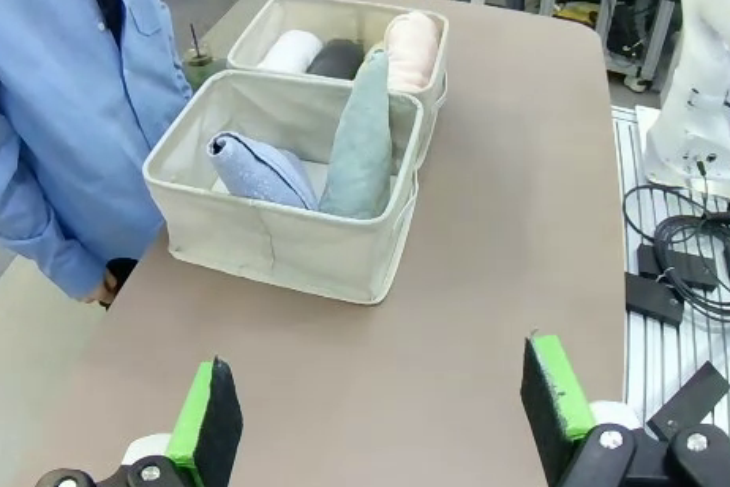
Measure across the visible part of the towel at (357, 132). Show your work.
Actual size ≈ 6.4 cm
Edges: (337, 128), (390, 141)
Size in pixels = √((390 − 337)² + (141 − 128)²) = 55 px
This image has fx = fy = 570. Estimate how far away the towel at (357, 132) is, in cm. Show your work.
Depth = focal length × actual size ÷ size in pixels = 570 × 6.4 ÷ 55 = 66.3 cm
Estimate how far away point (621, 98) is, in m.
2.31
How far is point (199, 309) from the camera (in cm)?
64.6
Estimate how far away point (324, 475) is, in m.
0.51
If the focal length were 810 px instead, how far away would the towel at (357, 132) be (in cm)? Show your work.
Depth = focal length × actual size ÷ size in pixels = 810 × 6.4 ÷ 55 = 94.3 cm
